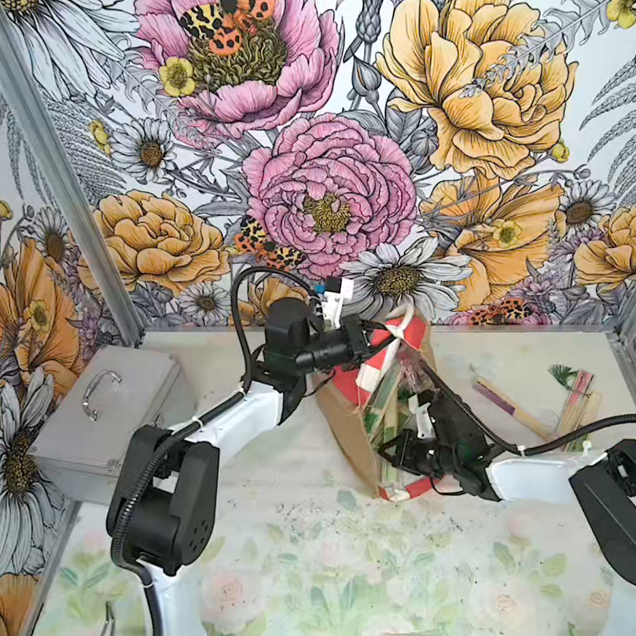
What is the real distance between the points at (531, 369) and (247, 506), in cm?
68.0
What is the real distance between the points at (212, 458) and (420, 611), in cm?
49.1
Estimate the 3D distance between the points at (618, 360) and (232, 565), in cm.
94.6
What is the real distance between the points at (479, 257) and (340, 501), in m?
0.60
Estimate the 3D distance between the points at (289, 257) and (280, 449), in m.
0.41
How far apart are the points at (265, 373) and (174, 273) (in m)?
0.54
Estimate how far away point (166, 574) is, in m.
0.54
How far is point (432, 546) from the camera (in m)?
0.90
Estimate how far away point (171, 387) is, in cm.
96.2
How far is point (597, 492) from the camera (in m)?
0.52
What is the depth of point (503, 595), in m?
0.85
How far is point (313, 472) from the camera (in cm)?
99.5
